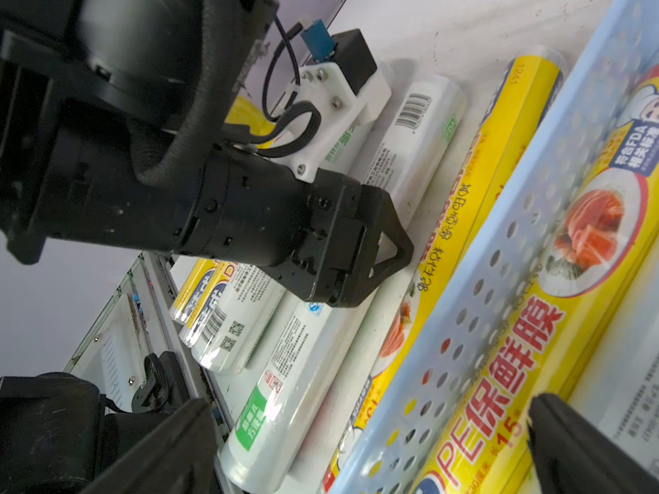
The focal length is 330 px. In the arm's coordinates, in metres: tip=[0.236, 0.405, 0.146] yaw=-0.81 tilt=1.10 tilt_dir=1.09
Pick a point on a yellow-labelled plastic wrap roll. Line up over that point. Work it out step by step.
Yellow-labelled plastic wrap roll: at (478, 464)
Going straight down, the gripper lands at: (469, 424)
Gap right in the picture ~ 0.002 m
Gap up in the picture ~ -0.016 m
Picture right, in the arm's axes = (cos(yaw), sin(yaw)) = (cos(-0.81), sin(-0.81)) = (0.689, -0.724)
Picture up, in the arm's axes = (-sin(yaw), cos(yaw)) = (0.724, 0.689)
Move = gap right * picture right + gap up * picture up = 0.002 * (0.689, -0.724) + (-0.016) * (0.724, 0.689) = (-0.010, -0.012) m
Goal = tip + move = (0.236, 0.405) + (-0.010, -0.012) = (0.226, 0.393) m
Distance to move = sqrt((-0.010)**2 + (-0.012)**2) = 0.016 m
Lined up before moving (within 0.02 m)? 0.016 < 0.02, so yes
